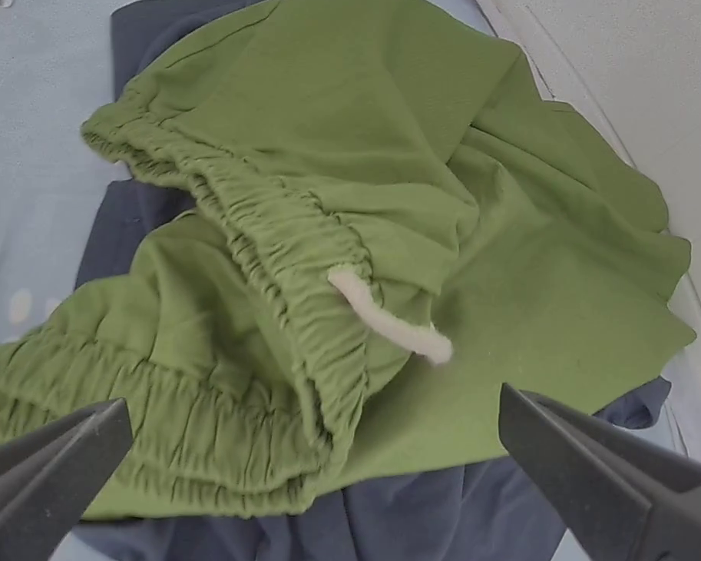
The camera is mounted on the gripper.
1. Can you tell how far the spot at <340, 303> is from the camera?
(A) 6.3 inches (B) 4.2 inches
(B) 4.2 inches
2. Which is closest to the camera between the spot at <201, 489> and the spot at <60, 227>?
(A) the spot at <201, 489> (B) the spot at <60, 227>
(A) the spot at <201, 489>
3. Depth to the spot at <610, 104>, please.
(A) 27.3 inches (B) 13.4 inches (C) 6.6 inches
(B) 13.4 inches
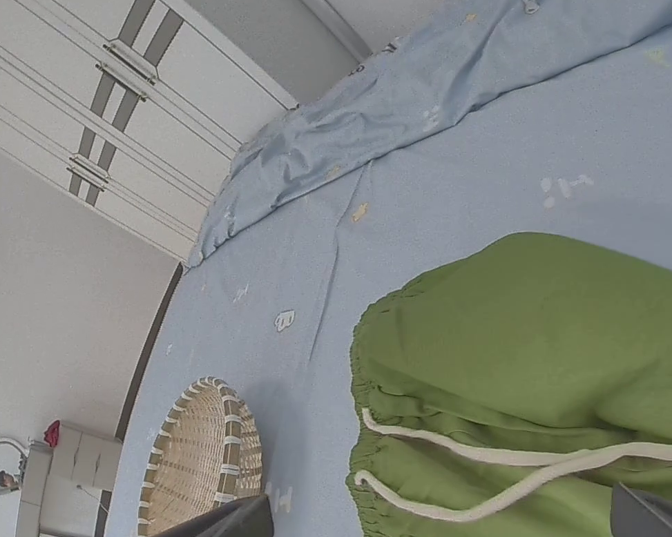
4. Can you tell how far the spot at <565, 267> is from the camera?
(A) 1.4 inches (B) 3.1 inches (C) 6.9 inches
(C) 6.9 inches
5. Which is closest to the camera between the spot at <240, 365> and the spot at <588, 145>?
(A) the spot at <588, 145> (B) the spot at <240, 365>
(A) the spot at <588, 145>
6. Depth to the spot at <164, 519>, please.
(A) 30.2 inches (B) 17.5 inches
(B) 17.5 inches
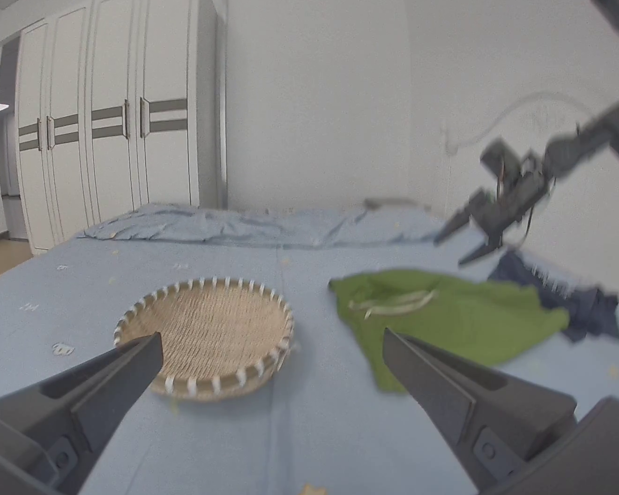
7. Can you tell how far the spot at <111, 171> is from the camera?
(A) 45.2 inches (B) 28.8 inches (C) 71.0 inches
(A) 45.2 inches
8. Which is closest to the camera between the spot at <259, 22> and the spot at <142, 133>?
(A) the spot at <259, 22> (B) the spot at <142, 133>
(B) the spot at <142, 133>
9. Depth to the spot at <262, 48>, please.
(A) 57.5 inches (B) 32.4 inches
(A) 57.5 inches
